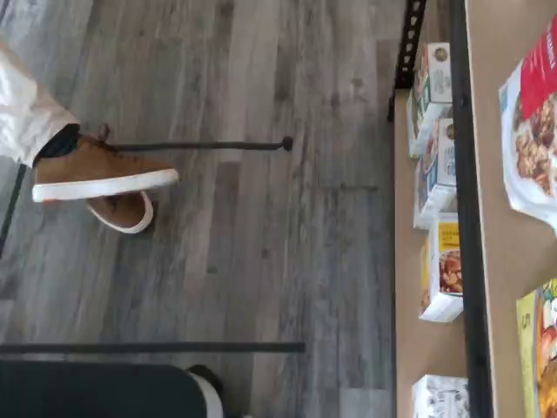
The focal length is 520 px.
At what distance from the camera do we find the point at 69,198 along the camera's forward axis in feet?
3.467

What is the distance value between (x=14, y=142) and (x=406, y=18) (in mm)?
754

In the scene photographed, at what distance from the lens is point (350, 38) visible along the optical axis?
51.81 inches

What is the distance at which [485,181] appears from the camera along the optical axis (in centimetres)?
36.3

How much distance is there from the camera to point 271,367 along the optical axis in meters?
1.026

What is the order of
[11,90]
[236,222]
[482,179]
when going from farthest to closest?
1. [236,222]
2. [11,90]
3. [482,179]

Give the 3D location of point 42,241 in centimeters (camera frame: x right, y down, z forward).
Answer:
(-55.0, 5.2, 119.3)

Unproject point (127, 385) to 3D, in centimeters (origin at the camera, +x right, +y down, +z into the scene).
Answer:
(-21.2, 22.3, 70.7)

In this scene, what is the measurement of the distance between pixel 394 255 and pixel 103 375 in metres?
0.574

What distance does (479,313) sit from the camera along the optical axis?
34.9 cm

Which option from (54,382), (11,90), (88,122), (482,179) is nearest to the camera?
(482,179)

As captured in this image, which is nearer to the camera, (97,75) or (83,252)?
(83,252)

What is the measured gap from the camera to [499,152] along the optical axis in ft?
1.204

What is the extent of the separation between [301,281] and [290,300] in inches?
1.82

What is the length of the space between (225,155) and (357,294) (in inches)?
17.57

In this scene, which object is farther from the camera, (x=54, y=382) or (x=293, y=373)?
(x=293, y=373)

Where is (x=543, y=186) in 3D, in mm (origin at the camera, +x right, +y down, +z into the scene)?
(154, -19, 316)

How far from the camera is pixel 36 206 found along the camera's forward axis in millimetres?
1231

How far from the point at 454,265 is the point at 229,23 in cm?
92.1

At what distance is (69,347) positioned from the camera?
1089mm

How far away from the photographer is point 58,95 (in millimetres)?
1351

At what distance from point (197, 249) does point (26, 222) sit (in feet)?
1.362
